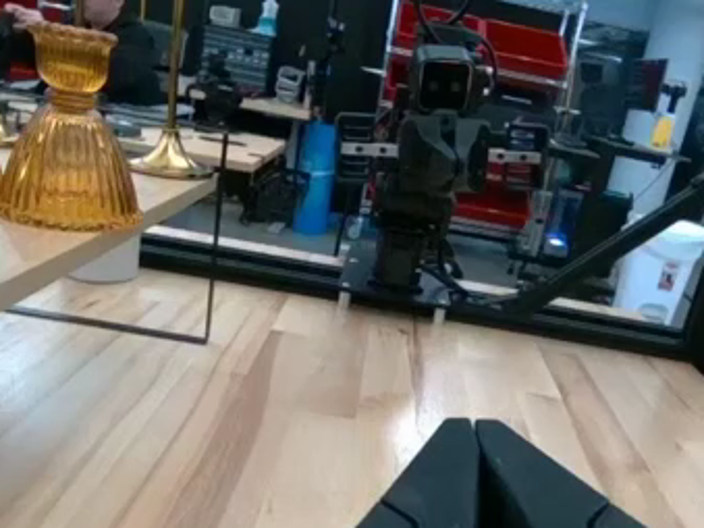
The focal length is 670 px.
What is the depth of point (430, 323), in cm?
74.8
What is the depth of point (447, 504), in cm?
7.5
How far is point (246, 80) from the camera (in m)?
3.298
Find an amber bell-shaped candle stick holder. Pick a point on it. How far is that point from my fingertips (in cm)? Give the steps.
Where the fingertips would meet: pixel (476, 457), depth ≈ 11.0 cm
Amber bell-shaped candle stick holder: pixel (65, 190), depth ≈ 32.3 cm
Ahead = object depth - fingertip depth = 32.3 - 11.0 = 21.3 cm
Right of the fingertips ≈ -17.9 cm
Down from the fingertips ≈ -9.1 cm
Straight-line distance = √(ahead² + right² + down²) = √(21.3² + (-17.9)² + (-9.1)²) = 29.3 cm
